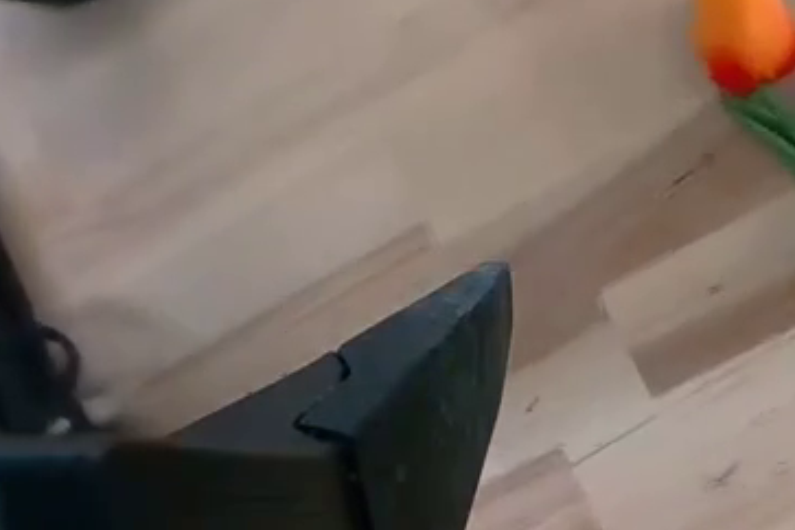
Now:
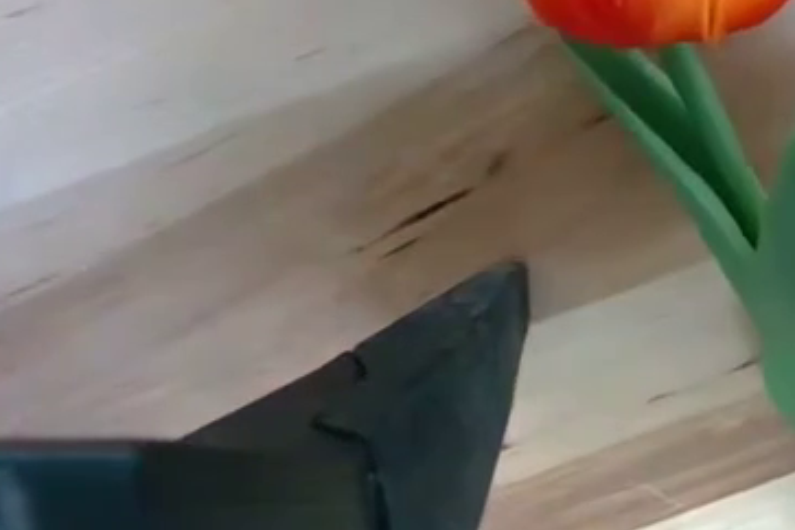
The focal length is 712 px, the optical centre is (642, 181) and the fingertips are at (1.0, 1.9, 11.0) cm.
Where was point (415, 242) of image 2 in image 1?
[675, 194]
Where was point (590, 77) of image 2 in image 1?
[736, 114]
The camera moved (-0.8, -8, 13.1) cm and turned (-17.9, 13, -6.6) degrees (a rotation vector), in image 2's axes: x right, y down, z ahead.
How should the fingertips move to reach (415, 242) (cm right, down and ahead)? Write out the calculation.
Same point in image 1: (675, 194)
Lens distortion: small
Corrected for the turn = (675, 194) rotated by (17.9, -13, 6.6) degrees = (521, -43)
Shift in y = -43 - 242 = -285 px
Pixels from centre = -43 - 181 = -224 px
Depth = (focal length · move down - pixels from centre · move ahead) / shift = (712 · (-8) - (-224) · 13.1) / (-285) = (-5696 - (-2934.4)) / (-285) = -2761.6 / (-285) = 9.7 cm
Right of the camera = (x - centre x) · depth / focal length = (415 - 642) · 9.7 / 712 = -3.1 cm
Down from the camera = (y - centre y) · depth / focal length = (242 - 181) · 9.7 / 712 = 0.8 cm
From the fingertips = (right, down, depth) - fingertips = (-3.1, 0.8, 9.7) - (1.0, 1.9, 11.0) = (-4.1, -1.1, -1.3) cm
If I closed now, would that point be between the fingertips? maybe
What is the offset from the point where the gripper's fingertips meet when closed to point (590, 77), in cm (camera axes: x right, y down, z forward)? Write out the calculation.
Same point in image 1: (736, 114)
Lens distortion: small
Corrected for the turn = (736, 114) rotated by (17.9, -13, 6.6) degrees = (595, -122)
Shift in y = -122 - 77 = -199 px
Pixels from centre = -122 - 181 = -303 px
Depth = (focal length · move down - pixels from centre · move ahead) / shift = (712 · (-8) - (-303) · 13.1) / (-199) = (-5696 - (-3969.3)) / (-199) = -1726.7 / (-199) = 8.7 cm
Right of the camera = (x - centre x) · depth / focal length = (590 - 642) · 8.7 / 712 = -0.6 cm
Down from the camera = (y - centre y) · depth / focal length = (77 - 181) · 8.7 / 712 = -1.3 cm
From the fingertips = (right, down, depth) - fingertips = (-0.6, -1.3, 8.7) - (1.0, 1.9, 11.0) = (-1.6, -3.2, -2.3) cm
If I closed now, would that point be between the fingertips? no
